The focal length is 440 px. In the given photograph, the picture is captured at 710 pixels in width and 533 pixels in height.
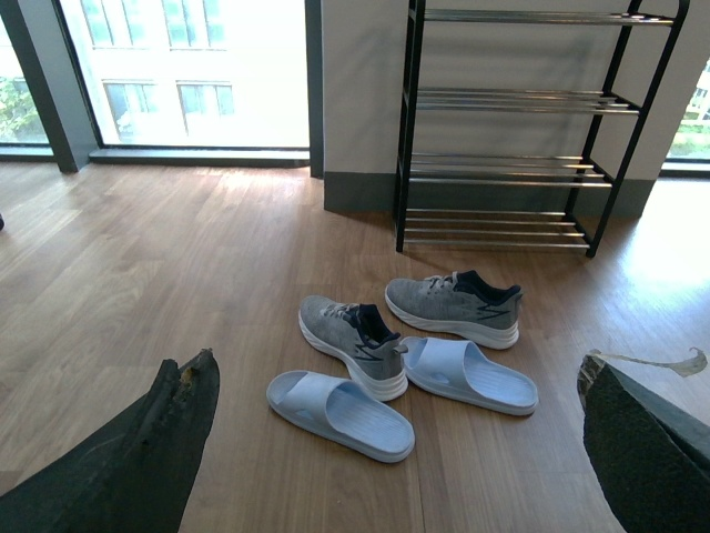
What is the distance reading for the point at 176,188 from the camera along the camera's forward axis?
1.47m

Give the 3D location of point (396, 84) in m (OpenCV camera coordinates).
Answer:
(0.107, -0.468, 1.099)

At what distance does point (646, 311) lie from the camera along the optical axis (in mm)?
894

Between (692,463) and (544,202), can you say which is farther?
(544,202)

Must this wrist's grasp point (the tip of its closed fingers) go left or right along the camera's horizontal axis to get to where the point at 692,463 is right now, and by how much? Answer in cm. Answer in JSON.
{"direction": "right", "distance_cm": 4.4}

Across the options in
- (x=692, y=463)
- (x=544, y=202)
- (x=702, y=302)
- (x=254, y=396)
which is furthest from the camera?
(x=544, y=202)

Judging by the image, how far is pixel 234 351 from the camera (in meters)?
0.80

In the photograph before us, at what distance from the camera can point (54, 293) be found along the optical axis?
957mm

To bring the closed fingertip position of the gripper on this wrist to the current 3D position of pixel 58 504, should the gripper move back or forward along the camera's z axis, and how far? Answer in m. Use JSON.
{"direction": "back", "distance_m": 0.044}

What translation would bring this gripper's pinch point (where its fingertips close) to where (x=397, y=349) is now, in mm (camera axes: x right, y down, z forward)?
(63, 103, 619)

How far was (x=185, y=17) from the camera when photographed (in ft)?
5.39

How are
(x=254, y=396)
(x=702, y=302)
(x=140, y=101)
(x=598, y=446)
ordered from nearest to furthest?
(x=598, y=446) → (x=254, y=396) → (x=702, y=302) → (x=140, y=101)

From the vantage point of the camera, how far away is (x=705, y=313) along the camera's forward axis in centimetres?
88.6

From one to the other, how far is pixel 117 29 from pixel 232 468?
175.6cm

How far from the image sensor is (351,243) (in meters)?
1.13

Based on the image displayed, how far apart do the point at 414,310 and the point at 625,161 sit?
0.63 meters

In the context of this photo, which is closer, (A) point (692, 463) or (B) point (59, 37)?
(A) point (692, 463)

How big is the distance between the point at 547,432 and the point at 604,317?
33.5cm

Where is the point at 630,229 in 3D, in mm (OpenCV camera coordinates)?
(745, -117, 1178)

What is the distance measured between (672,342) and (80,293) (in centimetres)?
120.3

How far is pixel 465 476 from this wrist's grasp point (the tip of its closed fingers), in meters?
0.59

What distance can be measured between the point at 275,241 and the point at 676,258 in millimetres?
984

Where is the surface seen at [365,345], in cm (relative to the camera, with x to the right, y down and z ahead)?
(2.0, 11.9, 72.4)

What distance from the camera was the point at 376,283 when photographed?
97.2cm

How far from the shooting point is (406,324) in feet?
2.77

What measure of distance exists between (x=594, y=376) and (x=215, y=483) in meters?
0.62

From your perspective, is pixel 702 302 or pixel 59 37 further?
pixel 59 37
